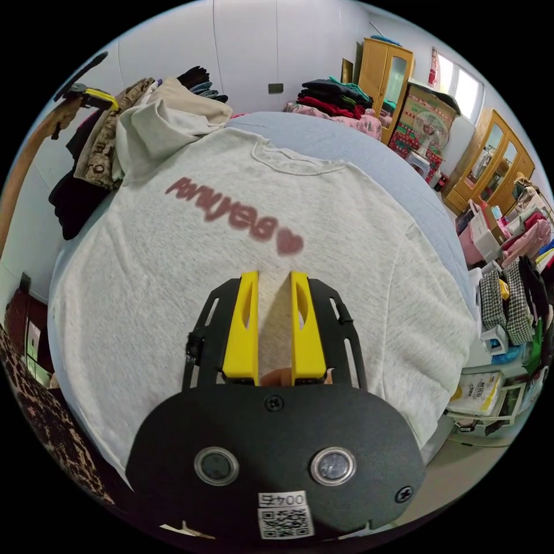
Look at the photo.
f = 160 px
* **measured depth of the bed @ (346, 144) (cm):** 45.8
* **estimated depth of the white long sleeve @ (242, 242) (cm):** 27.0
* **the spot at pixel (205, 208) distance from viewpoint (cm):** 30.9
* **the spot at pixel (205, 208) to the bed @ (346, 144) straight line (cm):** 59.2
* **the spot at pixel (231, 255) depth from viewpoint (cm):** 26.1
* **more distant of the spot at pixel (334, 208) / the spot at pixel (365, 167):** spot at pixel (365, 167)
